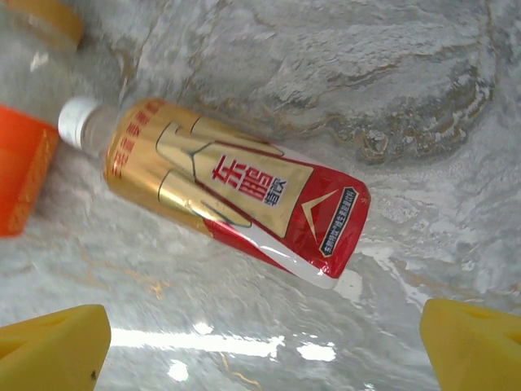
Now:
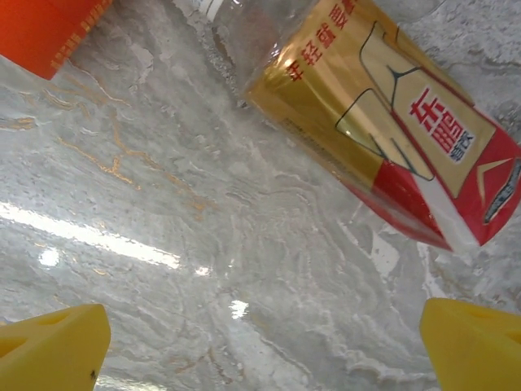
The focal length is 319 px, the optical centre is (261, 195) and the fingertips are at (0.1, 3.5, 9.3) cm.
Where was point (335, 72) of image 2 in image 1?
[142, 166]
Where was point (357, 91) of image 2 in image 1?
[163, 173]
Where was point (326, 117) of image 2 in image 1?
[153, 198]
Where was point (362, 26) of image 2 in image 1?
[156, 129]
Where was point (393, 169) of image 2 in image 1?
[215, 225]
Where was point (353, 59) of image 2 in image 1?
[152, 153]
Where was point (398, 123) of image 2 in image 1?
[204, 188]
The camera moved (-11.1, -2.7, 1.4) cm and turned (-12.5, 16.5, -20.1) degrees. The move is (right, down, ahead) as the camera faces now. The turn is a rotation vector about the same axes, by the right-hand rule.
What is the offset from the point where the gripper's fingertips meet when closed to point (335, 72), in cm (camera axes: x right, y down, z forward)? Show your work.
Match in image 1: (142, 166)
Lens distortion: small
Without the rotation = (142, 166) rotated by (12.5, -16.5, 20.1) degrees = (47, 14)
Parallax in x = 47 - 335 = -288 px
Pixels from centre = 47 - 261 = -214 px
Depth = (focal length · move right - pixels from centre · move ahead) / parallax = (319 · (-11.1) - (-214) · 1.4) / (-288) = (-3540.9 - (-299.6)) / (-288) = -3241.3 / (-288) = 11.3 cm
Right of the camera = (x - centre x) · depth / focal length = (335 - 261) · 11.3 / 319 = 2.6 cm
Down from the camera = (y - centre y) · depth / focal length = (72 - 195) · 11.3 / 319 = -4.4 cm
From the fingertips = (right, down, depth) - fingertips = (2.6, -4.4, 11.3) - (0.1, 3.5, 9.3) = (2.5, -7.9, 2.0) cm
Between the fingers? no
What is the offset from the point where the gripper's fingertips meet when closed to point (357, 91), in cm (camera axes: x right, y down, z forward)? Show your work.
Match in image 1: (163, 173)
Lens distortion: small
Without the rotation = (163, 173) rotated by (12.5, -16.5, 20.1) degrees = (73, 35)
Parallax in x = 73 - 357 = -284 px
Pixels from centre = 73 - 261 = -188 px
Depth = (focal length · move right - pixels from centre · move ahead) / parallax = (319 · (-11.1) - (-188) · 1.4) / (-284) = (-3540.9 - (-263.2)) / (-284) = -3277.7 / (-284) = 11.5 cm
Right of the camera = (x - centre x) · depth / focal length = (357 - 261) · 11.5 / 319 = 3.5 cm
Down from the camera = (y - centre y) · depth / focal length = (91 - 195) · 11.5 / 319 = -3.7 cm
From the fingertips = (right, down, depth) - fingertips = (3.5, -3.7, 11.5) - (0.1, 3.5, 9.3) = (3.4, -7.2, 2.2) cm
Between the fingers? no
